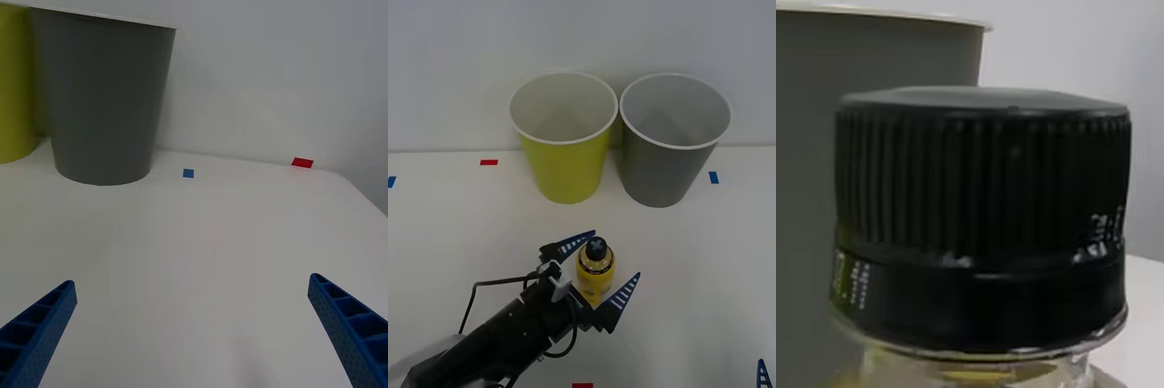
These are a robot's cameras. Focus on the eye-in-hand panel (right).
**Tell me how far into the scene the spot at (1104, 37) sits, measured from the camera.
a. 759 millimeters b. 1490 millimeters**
a

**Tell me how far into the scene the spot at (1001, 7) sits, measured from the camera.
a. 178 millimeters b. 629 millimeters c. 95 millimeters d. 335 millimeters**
b

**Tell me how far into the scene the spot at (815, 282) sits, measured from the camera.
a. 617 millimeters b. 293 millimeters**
b

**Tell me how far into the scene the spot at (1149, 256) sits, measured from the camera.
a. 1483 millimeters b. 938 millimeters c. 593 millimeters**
b

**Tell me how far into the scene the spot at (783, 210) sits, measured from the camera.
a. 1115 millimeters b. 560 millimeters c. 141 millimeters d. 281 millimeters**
d

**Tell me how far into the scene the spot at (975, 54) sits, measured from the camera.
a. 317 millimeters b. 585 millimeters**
a

